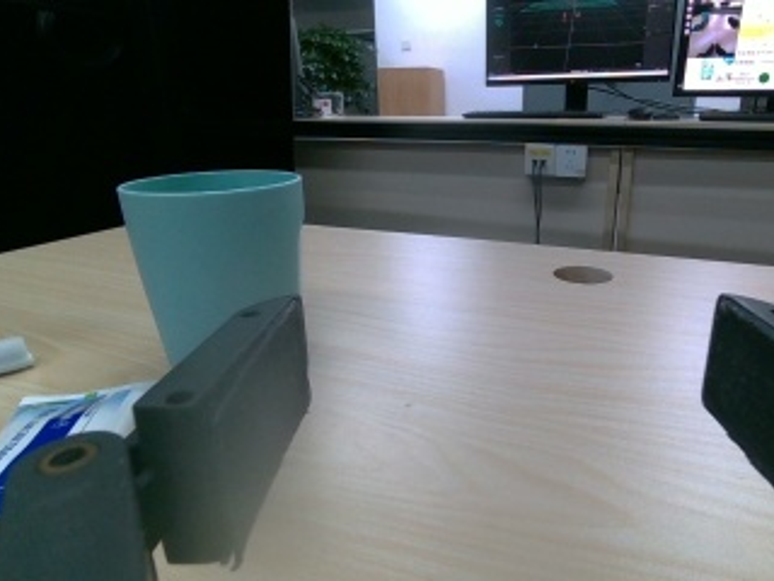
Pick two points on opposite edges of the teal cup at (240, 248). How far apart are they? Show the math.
Actual size ≈ 7.4 cm
Edges: (141, 276), (298, 233)
Size in the image = √((298 - 141)² + (276 - 233)²) = 163 px
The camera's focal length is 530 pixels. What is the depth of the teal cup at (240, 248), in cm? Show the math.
Distance from the camera = focal length · actual size / size in the image = 530 · 7.4 / 163 = 24.1 cm
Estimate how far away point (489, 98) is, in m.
3.21
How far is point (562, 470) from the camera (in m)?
0.21
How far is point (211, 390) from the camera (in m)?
0.07
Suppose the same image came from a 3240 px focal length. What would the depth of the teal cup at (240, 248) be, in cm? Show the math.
Distance from the camera = focal length · actual size / size in the image = 3240 · 7.4 / 163 = 147.1 cm
